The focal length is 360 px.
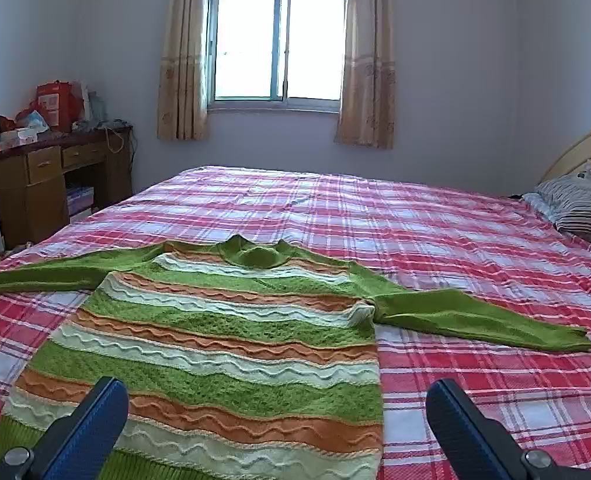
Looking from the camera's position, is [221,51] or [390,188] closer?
[390,188]

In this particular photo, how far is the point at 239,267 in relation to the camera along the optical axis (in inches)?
24.15

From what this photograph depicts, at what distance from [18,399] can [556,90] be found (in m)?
2.44

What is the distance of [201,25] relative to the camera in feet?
6.80

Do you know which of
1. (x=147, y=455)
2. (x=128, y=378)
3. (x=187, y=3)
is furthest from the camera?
(x=187, y=3)

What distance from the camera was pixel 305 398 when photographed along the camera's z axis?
0.33 meters

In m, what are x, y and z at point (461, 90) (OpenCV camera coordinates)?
(1.107, -1.021, 2.076)

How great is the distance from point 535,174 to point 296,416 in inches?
86.05

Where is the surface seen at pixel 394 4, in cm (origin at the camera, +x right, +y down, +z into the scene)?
(67.1, -157.9, 195.6)

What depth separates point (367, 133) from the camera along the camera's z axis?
2.17m

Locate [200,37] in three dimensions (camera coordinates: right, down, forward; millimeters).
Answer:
(-617, -1392, 2095)

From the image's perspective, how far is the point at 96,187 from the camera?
7.153ft

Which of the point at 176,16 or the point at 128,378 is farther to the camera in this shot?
the point at 176,16

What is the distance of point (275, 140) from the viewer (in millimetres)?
2364

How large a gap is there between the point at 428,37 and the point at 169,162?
6.596 feet

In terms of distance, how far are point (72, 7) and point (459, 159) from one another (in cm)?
308.3

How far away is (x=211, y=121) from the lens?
2.36 m

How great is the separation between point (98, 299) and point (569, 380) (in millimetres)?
656

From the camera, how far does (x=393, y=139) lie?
2.24 metres

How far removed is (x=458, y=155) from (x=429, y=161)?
0.21 m

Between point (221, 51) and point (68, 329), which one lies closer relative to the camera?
point (68, 329)

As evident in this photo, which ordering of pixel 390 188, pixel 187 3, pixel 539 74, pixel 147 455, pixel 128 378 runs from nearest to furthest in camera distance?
pixel 147 455 < pixel 128 378 < pixel 390 188 < pixel 539 74 < pixel 187 3

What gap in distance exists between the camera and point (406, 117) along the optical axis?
2.19 meters
